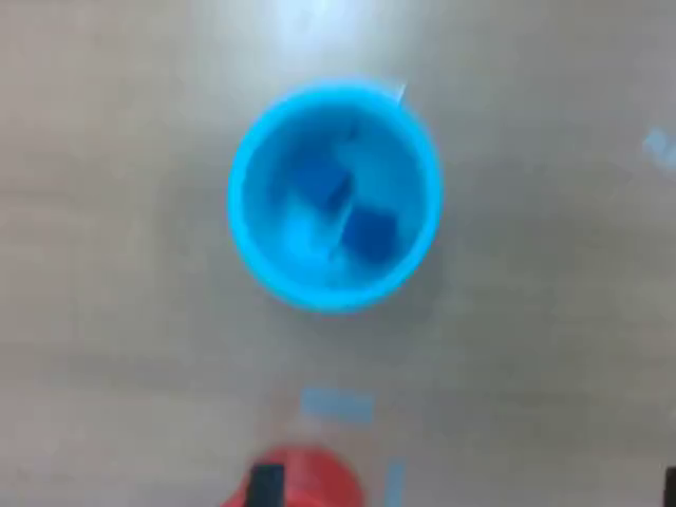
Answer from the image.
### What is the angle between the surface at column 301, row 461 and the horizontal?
83 degrees

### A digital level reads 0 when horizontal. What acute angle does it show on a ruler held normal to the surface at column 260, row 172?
8 degrees

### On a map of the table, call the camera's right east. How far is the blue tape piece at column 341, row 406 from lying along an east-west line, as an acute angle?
8 degrees

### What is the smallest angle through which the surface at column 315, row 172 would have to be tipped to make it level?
15 degrees

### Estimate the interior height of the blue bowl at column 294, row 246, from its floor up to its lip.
7.3 cm

